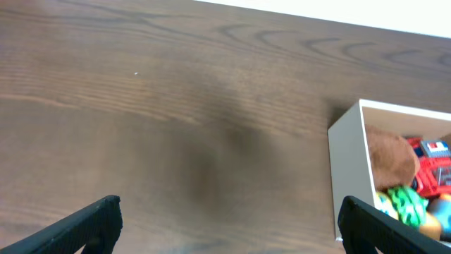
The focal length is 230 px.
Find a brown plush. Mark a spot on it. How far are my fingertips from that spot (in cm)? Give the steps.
Where the fingertips would meet: at (225, 208), depth: about 9.5 cm
Brown plush: at (395, 162), depth: about 31.3 cm
Forward = object depth - fingertip depth = 31.3 - 9.5 = 21.8 cm
Right of the fingertips: about 23.4 cm
Down from the fingertips: about 1.5 cm
Distance = sqrt(forward^2 + right^2 + down^2) = sqrt(21.8^2 + 23.4^2 + 1.5^2) = 32.0 cm
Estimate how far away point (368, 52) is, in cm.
53.1
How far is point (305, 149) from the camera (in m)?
0.403
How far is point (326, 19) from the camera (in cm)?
56.8
